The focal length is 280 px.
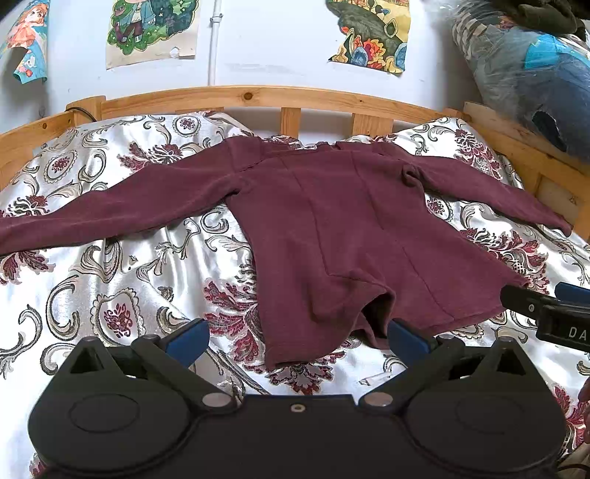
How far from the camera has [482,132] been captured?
0.610m

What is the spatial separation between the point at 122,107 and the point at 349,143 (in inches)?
22.06

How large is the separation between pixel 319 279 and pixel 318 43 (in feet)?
2.108

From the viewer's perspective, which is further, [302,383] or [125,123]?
[125,123]

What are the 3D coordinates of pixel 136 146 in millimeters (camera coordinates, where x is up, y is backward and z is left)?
(181, -379, 269)

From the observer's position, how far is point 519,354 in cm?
6.6

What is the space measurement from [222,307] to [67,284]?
171mm

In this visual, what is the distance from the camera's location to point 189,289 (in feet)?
0.910

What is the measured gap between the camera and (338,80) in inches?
25.07

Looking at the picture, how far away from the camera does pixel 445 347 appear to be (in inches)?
3.26

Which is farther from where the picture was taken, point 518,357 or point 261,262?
point 261,262

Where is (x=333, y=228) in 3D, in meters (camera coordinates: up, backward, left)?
(0.035, -0.371, -0.047)

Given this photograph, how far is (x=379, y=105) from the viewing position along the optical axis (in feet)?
2.065

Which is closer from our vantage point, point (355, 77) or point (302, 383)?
point (302, 383)

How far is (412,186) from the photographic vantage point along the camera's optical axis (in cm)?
47.1

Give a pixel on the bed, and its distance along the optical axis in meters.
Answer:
(111, 287), 0.242 meters

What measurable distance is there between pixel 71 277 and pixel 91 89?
0.629 meters

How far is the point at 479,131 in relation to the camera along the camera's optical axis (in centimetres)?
62.1
